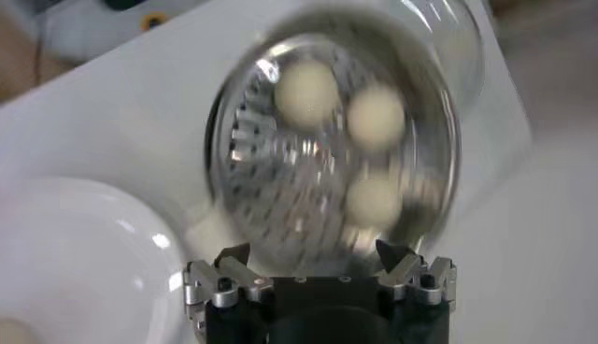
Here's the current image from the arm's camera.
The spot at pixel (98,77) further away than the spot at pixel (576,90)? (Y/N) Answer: N
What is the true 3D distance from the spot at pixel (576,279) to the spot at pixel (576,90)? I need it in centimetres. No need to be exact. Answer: 64 centimeters
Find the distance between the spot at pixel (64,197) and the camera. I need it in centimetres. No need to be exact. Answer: 40 centimeters
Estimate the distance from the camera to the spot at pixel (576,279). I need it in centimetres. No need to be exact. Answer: 46 centimeters
